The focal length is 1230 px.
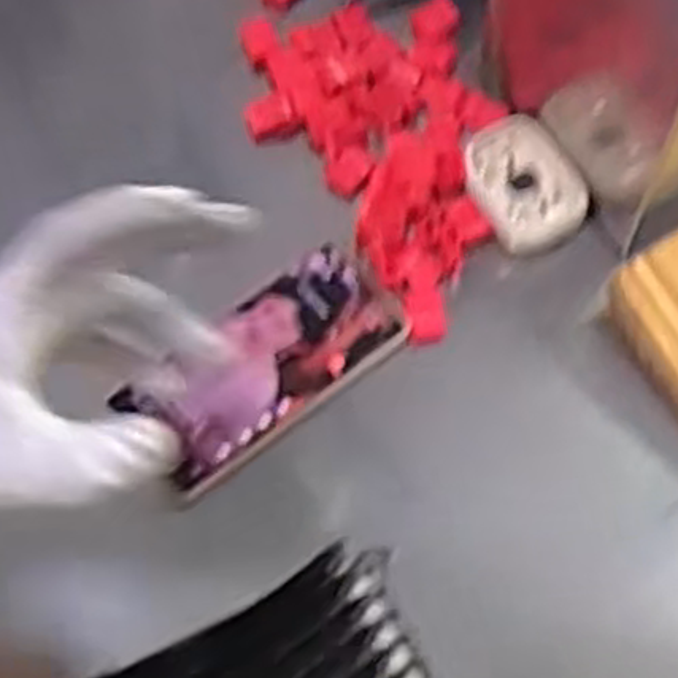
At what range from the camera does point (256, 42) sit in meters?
0.760

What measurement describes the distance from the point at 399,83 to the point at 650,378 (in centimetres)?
23.5

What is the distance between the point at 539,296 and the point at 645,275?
7.1cm

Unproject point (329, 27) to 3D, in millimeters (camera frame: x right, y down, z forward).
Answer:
(-6, -191, 770)

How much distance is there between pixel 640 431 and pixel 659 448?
0.015 metres

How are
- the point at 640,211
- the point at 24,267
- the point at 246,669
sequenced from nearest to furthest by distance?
the point at 24,267 < the point at 246,669 < the point at 640,211

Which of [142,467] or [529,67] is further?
[529,67]

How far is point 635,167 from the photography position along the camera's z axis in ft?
2.324

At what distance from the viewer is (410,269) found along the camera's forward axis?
697 millimetres

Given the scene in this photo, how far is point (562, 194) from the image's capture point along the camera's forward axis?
0.707 metres

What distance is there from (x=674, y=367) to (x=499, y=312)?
0.365ft

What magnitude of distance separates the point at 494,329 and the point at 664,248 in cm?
10.6

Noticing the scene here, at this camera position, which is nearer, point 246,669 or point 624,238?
point 246,669

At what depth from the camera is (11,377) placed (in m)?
0.374

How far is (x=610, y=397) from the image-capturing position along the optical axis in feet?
2.245

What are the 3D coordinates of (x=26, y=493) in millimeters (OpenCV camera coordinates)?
(-96, 47, 377)

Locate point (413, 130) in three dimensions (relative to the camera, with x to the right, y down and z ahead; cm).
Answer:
(4.4, -12.3, 73.8)

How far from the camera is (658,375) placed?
661 mm

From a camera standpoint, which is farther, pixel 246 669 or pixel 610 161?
pixel 610 161

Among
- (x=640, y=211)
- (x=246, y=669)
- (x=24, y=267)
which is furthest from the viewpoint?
(x=640, y=211)

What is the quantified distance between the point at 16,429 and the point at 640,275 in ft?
1.308

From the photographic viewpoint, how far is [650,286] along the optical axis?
66.9cm

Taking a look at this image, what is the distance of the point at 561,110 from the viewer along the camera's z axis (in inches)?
29.04
